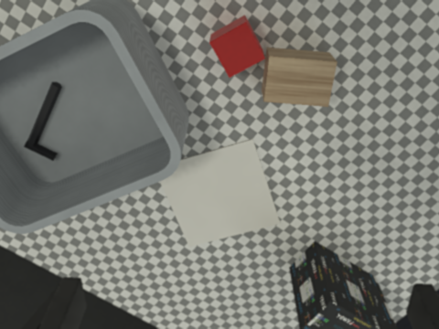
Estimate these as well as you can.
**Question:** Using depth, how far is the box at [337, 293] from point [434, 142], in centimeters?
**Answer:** approximately 17 centimeters

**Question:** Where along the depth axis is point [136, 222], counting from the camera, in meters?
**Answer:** approximately 0.48 meters

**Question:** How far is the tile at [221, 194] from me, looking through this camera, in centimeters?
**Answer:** approximately 46 centimeters

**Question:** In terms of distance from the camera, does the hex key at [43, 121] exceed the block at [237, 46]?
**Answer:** yes

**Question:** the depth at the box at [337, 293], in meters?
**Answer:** approximately 0.43 meters

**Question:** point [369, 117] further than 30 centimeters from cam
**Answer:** yes

